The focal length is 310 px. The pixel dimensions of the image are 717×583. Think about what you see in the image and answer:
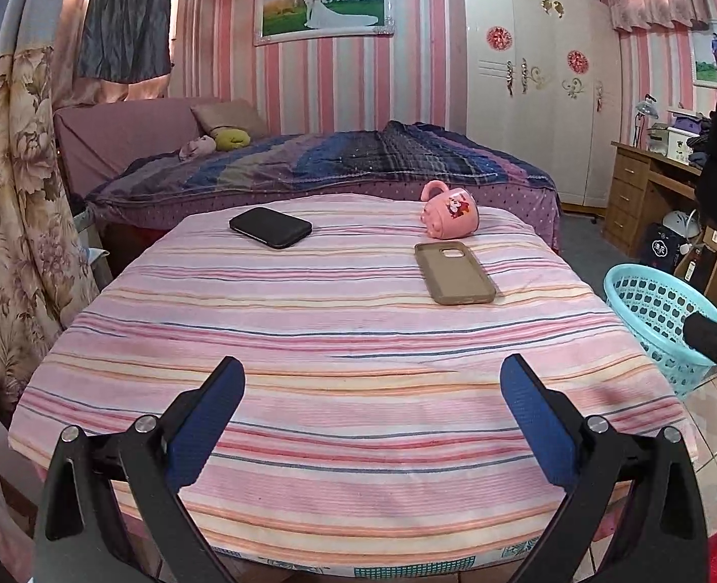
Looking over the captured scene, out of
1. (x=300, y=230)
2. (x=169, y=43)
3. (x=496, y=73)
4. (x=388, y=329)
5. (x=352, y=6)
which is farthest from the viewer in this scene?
(x=352, y=6)

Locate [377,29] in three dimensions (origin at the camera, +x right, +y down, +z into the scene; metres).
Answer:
(0.148, -2.367, 2.107)

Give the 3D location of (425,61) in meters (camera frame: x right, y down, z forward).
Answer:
(0.603, -2.104, 2.265)

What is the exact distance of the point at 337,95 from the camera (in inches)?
98.55

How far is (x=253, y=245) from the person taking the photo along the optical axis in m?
0.481

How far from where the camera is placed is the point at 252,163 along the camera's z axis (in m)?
1.132

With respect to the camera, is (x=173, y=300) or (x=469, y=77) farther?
(x=469, y=77)

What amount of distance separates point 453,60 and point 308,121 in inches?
59.85

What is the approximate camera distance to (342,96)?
2510mm

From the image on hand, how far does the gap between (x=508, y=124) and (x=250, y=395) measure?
2.557 meters

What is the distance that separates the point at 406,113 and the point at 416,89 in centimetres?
26.0

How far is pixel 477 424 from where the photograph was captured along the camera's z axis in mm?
204

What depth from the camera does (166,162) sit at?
1.398 m

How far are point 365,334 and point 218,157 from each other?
1509 millimetres

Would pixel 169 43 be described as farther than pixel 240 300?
Yes

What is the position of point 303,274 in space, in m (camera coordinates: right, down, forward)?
(-0.072, -0.022, 0.405)

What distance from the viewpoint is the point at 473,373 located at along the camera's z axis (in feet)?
0.816

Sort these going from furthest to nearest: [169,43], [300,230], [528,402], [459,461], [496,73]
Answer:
[496,73] > [169,43] > [300,230] > [459,461] > [528,402]

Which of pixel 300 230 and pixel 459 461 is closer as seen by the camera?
pixel 459 461

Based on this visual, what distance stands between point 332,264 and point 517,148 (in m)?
2.373

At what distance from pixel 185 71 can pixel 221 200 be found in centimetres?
205.6

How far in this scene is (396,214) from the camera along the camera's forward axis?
55.0 cm

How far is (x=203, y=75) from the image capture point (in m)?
2.203
